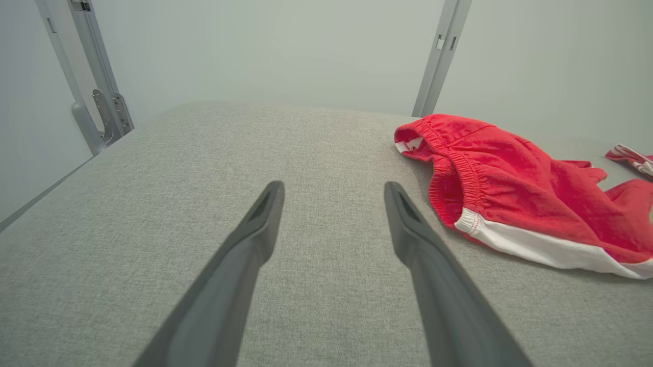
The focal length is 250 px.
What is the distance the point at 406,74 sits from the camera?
0.697 m

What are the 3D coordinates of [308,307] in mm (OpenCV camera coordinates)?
(-13, 93, 174)

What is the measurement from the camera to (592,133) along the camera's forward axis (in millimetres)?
803

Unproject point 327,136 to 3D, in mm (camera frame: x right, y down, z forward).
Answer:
(1, -57, 358)

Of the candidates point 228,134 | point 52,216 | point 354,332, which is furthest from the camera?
point 228,134

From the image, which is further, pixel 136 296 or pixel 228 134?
pixel 228 134

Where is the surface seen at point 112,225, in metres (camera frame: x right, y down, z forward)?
(-0.183, 0.043, 0.207)

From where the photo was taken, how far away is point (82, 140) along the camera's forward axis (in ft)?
2.073

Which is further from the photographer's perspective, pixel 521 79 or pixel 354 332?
pixel 521 79

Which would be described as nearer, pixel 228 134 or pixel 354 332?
pixel 354 332

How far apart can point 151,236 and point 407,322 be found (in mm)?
211

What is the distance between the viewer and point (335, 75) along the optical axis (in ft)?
2.267

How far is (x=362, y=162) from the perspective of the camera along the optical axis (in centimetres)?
31.1

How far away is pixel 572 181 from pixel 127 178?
1.475ft

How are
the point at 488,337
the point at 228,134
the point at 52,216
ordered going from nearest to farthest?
the point at 488,337 → the point at 52,216 → the point at 228,134

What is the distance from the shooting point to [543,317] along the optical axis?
7.18 inches

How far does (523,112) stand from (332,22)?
0.645 metres

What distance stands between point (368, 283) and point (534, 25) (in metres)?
0.808

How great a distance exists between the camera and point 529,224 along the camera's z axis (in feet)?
0.685

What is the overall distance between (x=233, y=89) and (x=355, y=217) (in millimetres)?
621

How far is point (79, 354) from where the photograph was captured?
5.47 inches

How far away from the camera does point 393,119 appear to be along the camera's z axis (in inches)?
17.77

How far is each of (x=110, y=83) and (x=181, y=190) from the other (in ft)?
2.301
